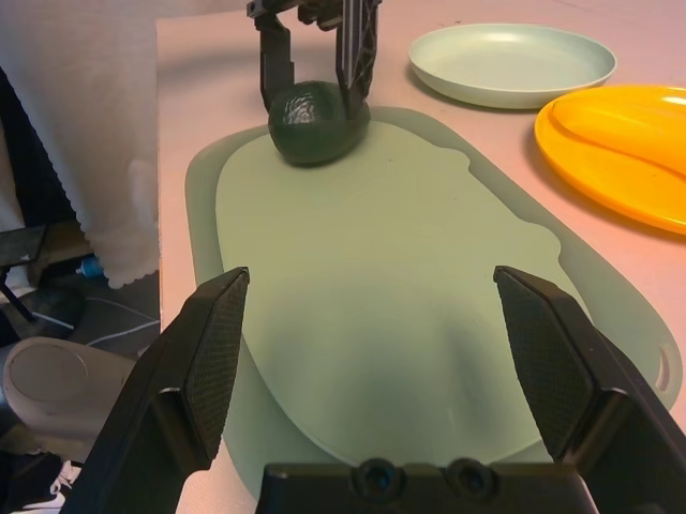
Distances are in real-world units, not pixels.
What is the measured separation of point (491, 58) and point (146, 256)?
3.388 ft

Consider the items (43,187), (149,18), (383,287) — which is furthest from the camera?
(43,187)

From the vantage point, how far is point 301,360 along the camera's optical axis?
0.641 ft

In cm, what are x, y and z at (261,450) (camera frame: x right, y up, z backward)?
(-3.0, -7.7, -16.7)

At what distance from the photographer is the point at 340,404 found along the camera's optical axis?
180 mm

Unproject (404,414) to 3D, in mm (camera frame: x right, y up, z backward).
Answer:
(28, -66, -175)

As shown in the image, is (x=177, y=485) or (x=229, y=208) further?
(x=229, y=208)

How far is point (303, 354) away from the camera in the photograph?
197 millimetres

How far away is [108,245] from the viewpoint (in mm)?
1121

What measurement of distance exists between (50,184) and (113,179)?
9.91 inches

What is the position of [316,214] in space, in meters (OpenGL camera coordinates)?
(-0.013, 0.027, -0.270)

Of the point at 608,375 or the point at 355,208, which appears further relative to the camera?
the point at 355,208

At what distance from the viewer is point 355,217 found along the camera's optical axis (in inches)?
10.48

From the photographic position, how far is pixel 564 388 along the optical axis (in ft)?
0.286

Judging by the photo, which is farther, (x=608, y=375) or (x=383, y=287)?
(x=383, y=287)

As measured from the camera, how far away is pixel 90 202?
1028mm

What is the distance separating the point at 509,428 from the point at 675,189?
210 millimetres

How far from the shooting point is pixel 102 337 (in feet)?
3.586

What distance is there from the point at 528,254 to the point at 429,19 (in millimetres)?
444

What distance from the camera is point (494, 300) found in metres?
0.215

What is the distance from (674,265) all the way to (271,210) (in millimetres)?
233

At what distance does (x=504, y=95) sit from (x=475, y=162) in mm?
90

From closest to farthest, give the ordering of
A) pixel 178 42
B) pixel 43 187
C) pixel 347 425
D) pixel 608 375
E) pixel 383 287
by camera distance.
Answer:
1. pixel 608 375
2. pixel 347 425
3. pixel 383 287
4. pixel 178 42
5. pixel 43 187
